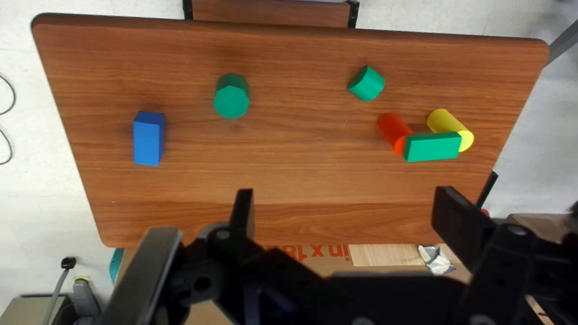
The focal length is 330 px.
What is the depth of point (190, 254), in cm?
11.1
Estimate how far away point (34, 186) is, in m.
1.402
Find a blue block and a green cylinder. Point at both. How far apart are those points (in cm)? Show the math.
Blue block: at (147, 144), depth ≈ 39.3 cm
Green cylinder: at (231, 103), depth ≈ 36.6 cm
Difference across the image ≈ 11.3 cm
Depth difference = 39.3 - 36.6 = 2.7 cm
Total distance = sqrt(difference across the image^2 + depth difference^2) = sqrt(11.3^2 + 2.7^2) = 11.6 cm
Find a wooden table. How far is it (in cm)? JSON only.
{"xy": [289, 176], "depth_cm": 48.1}
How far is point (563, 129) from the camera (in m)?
1.427
